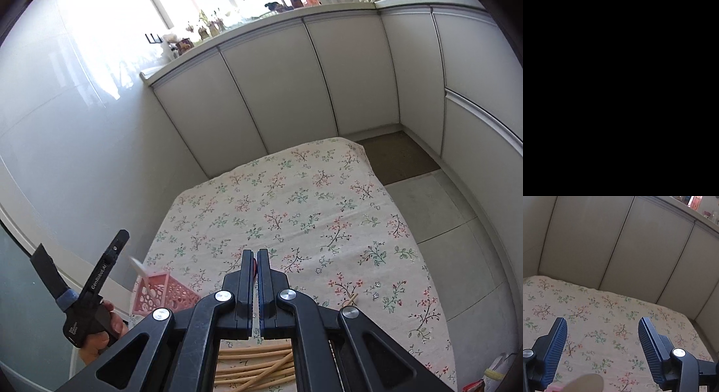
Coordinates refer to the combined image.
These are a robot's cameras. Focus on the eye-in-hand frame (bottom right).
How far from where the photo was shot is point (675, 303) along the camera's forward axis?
1149 millimetres

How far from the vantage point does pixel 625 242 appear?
90.8 centimetres

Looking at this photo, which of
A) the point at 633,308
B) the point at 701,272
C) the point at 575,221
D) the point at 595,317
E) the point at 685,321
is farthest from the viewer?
the point at 701,272

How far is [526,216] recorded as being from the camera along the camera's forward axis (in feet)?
1.651

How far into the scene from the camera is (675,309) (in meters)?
1.181

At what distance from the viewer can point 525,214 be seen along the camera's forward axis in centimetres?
48.9

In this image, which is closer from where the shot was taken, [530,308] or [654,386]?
[654,386]

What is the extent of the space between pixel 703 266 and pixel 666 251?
12.07 inches

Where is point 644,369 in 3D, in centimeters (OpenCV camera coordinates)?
(5.5, 16.7, 34.3)

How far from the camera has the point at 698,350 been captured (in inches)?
18.49

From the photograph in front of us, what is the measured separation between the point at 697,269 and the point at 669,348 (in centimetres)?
108.5

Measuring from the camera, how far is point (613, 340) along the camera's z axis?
0.387 metres

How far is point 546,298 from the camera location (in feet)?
1.331

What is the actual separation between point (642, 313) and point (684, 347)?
17.0 centimetres

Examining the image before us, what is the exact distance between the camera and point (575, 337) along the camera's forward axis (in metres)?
0.342

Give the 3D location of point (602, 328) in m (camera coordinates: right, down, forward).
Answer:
(-0.043, 0.085, 0.404)

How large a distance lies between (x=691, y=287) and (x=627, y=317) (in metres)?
0.784

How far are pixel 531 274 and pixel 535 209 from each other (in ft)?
1.316

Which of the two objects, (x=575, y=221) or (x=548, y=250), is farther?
(x=548, y=250)

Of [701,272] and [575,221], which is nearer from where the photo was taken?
[575,221]

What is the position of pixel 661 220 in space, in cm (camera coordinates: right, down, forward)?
(23.7, -40.7, 86.5)

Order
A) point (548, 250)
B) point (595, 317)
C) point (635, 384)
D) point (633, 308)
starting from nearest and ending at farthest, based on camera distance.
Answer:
point (635, 384) < point (595, 317) < point (633, 308) < point (548, 250)

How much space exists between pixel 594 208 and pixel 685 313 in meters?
0.975
